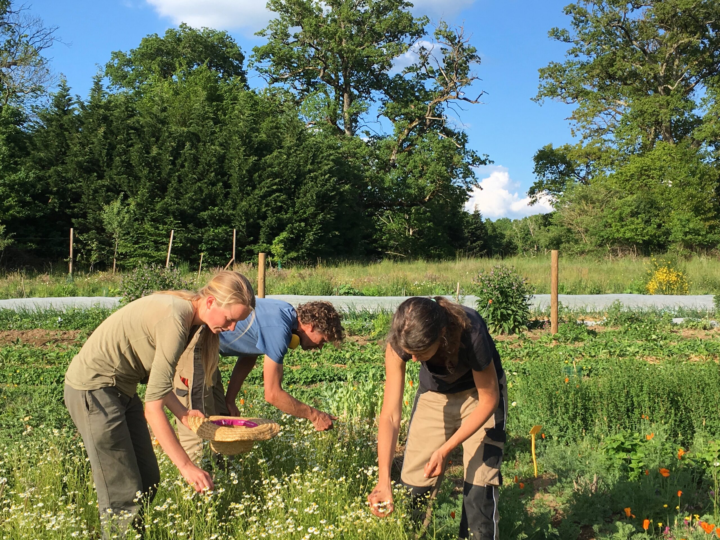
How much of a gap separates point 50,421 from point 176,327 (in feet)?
8.69

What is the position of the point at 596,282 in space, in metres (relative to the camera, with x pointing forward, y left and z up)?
(15.51, -6.00, -0.32)

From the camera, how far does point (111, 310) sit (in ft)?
34.7

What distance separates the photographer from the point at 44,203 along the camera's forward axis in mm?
21766

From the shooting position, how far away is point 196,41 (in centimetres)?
3381

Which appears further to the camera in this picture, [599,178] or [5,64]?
[599,178]

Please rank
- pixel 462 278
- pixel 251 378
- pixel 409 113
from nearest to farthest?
pixel 251 378
pixel 462 278
pixel 409 113

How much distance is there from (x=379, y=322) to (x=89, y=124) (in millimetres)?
17590

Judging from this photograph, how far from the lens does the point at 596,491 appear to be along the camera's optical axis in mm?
3377

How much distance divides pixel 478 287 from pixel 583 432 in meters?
5.69

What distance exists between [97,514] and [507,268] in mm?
8178

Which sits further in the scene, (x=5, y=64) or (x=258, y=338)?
(x=5, y=64)

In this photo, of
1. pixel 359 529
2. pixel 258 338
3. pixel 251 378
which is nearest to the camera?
pixel 359 529

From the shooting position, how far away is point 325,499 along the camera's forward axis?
2637 millimetres

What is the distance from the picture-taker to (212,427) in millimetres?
2631

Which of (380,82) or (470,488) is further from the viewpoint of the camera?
(380,82)

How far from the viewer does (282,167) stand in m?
24.5

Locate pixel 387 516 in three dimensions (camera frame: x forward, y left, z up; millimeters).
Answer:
(2441, -111, -983)

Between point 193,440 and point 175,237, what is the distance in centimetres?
1983

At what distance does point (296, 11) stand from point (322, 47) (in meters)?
2.38

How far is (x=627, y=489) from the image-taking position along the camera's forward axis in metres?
3.29

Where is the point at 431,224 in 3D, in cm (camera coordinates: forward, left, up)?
(3081, -358, 231)

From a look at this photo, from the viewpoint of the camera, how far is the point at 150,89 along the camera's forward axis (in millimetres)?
28219
